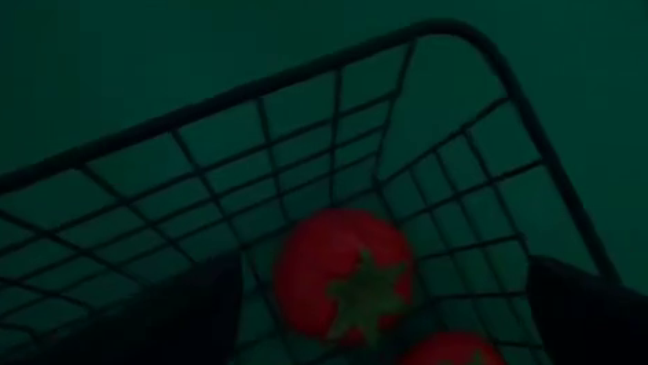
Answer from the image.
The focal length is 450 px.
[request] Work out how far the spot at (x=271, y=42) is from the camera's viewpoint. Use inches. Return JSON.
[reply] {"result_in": 11}
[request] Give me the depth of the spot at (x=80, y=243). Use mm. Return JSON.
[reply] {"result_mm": 255}
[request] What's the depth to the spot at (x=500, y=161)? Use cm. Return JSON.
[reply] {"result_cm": 28}
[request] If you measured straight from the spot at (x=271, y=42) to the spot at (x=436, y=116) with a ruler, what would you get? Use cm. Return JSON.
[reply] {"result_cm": 11}
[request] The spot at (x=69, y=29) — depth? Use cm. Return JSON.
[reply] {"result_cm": 28}
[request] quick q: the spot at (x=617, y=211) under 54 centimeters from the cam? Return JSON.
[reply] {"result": true}
